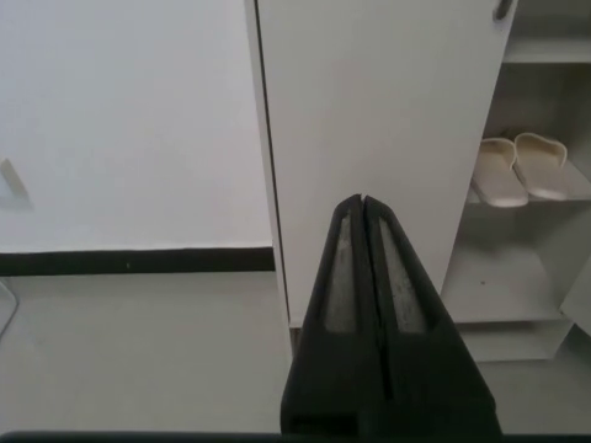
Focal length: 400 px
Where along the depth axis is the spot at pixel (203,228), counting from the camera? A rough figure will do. Estimated at 102 cm.
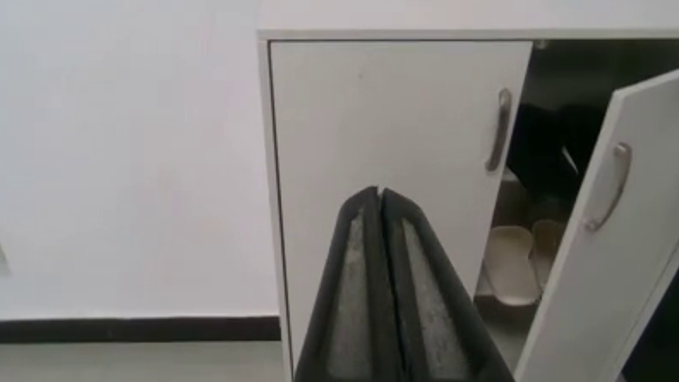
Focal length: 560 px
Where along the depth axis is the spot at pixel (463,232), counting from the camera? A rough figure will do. Estimated at 75 cm.
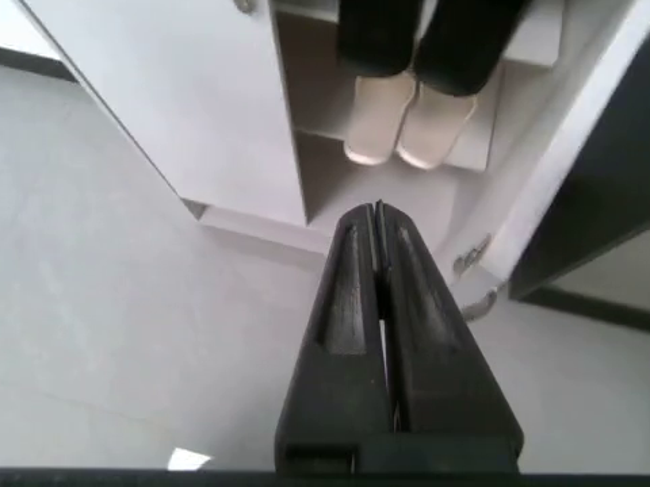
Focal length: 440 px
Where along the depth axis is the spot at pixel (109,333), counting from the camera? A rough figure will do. Estimated at 103 cm.
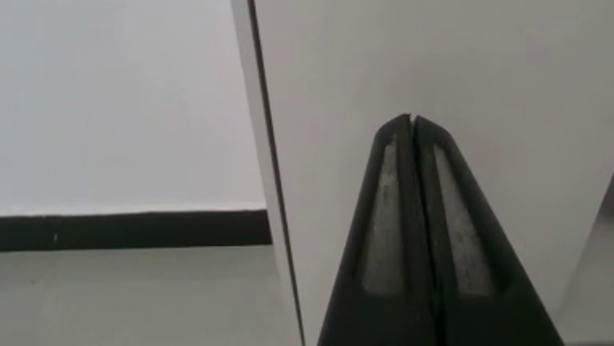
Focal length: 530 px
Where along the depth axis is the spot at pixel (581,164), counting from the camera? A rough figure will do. Estimated at 39 cm.
